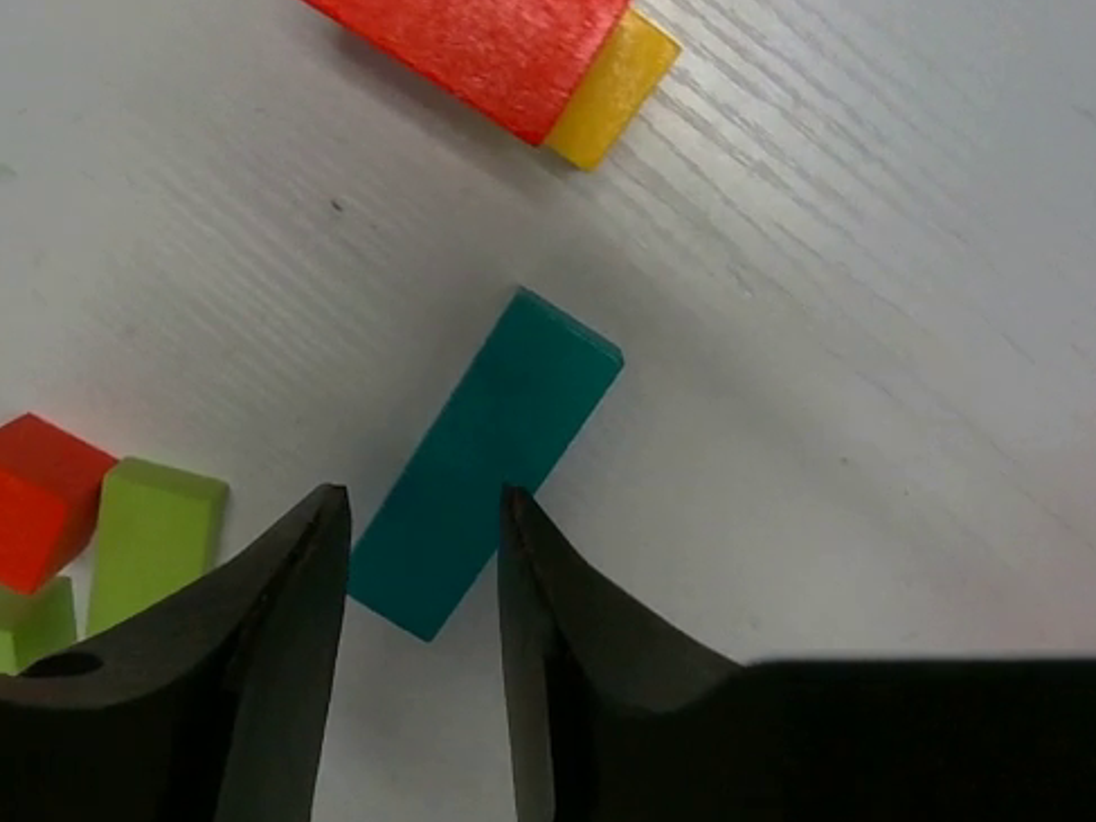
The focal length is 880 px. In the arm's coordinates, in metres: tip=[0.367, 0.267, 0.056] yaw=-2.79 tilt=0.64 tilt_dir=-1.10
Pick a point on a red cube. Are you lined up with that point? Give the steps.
Red cube: at (16, 514)
Where the gripper would land if lowered vertically: (443, 450)
Error right in the image: about -0.086 m
Error up in the image: about -0.012 m
Image right, in the arm's axes = (cos(yaw), sin(yaw)) = (cos(-2.79), sin(-2.79)) = (-0.939, -0.344)
Image up, in the arm's axes = (-sin(yaw), cos(yaw)) = (0.344, -0.939)
Move = error right * image right + error up * image up = -0.086 * (-0.939, -0.344) + (-0.012) * (0.344, -0.939) = (0.077, 0.041) m
New position = tip + move = (0.367, 0.267) + (0.077, 0.041) = (0.444, 0.308) m
Length of the move = sqrt(0.077^2 + 0.041^2) = 0.087 m
Lined up (within 0.02 m)? 0.087 >= 0.02, so no
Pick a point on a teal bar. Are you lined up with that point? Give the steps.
Teal bar: at (541, 372)
Where the gripper would land if lowered vertically: (443, 450)
Error right in the image: about 0.019 m
Error up in the image: about 0.017 m
Image right, in the arm's axes = (cos(yaw), sin(yaw)) = (cos(-2.79), sin(-2.79)) = (-0.939, -0.344)
Image up, in the arm's axes = (-sin(yaw), cos(yaw)) = (0.344, -0.939)
Move = error right * image right + error up * image up = 0.019 * (-0.939, -0.344) + 0.017 * (0.344, -0.939) = (-0.012, -0.022) m
New position = tip + move = (0.367, 0.267) + (-0.012, -0.022) = (0.355, 0.245) m
Length of the move = sqrt((-0.012)^2 + (-0.022)^2) = 0.025 m
Lined up (within 0.02 m)? 0.025 >= 0.02, so no
